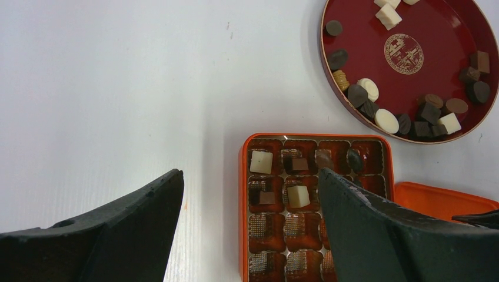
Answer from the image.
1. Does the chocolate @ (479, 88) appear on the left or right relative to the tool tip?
right
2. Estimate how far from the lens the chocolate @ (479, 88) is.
about 15.4 inches
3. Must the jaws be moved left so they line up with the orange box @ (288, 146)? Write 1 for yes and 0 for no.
0
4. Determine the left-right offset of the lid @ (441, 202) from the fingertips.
right: 10.9 inches
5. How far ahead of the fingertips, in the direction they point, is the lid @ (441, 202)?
about 3.2 inches
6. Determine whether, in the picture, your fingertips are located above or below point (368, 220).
above
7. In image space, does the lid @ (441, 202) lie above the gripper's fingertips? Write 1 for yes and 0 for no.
0
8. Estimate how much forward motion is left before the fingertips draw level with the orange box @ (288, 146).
about 4.5 inches
